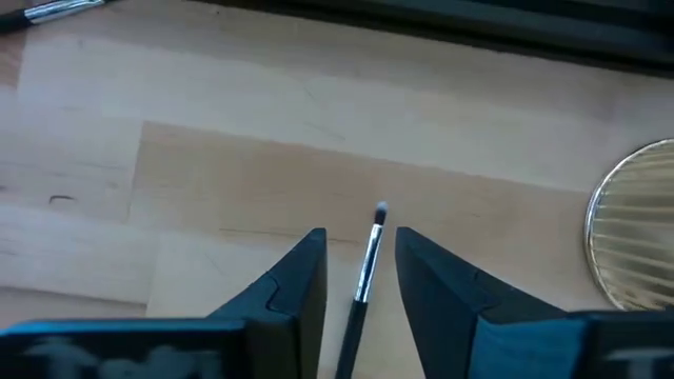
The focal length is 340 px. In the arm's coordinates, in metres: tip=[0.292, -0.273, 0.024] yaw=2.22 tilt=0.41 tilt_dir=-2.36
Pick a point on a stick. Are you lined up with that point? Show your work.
Stick: pixel (370, 258)
Spot straight below the gripper: (366, 237)
Gap right in the image: about 0.001 m
Gap up in the image: about -0.008 m
Image right, in the arm's axes = (cos(yaw), sin(yaw)) = (cos(2.22), sin(2.22)) = (-0.605, 0.797)
Image up, in the arm's axes = (-sin(yaw), cos(yaw)) = (-0.797, -0.605)
Move = gap right * image right + gap up * image up = 0.001 * (-0.605, 0.797) + (-0.008) * (-0.797, -0.605) = (0.006, 0.006) m
New position = tip + move = (0.292, -0.273) + (0.006, 0.006) = (0.298, -0.267) m
Length of the move = sqrt(0.006^2 + 0.006^2) = 0.008 m
Lined up (within 0.02 m)? 0.008 < 0.02, so yes
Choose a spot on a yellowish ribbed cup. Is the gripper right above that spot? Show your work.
Yellowish ribbed cup: pixel (631, 226)
Spot straight below the gripper: (366, 237)
Gap right in the image: about 0.096 m
Gap up in the image: about 0.005 m
Image right, in the arm's axes = (cos(yaw), sin(yaw)) = (cos(2.22), sin(2.22)) = (-0.605, 0.797)
Image up, in the arm's axes = (-sin(yaw), cos(yaw)) = (-0.797, -0.605)
Move = gap right * image right + gap up * image up = 0.096 * (-0.605, 0.797) + 0.005 * (-0.797, -0.605) = (-0.062, 0.073) m
New position = tip + move = (0.292, -0.273) + (-0.062, 0.073) = (0.230, -0.200) m
Length of the move = sqrt((-0.062)^2 + 0.073^2) = 0.096 m
Lined up (within 0.02 m)? 0.096 >= 0.02, so no
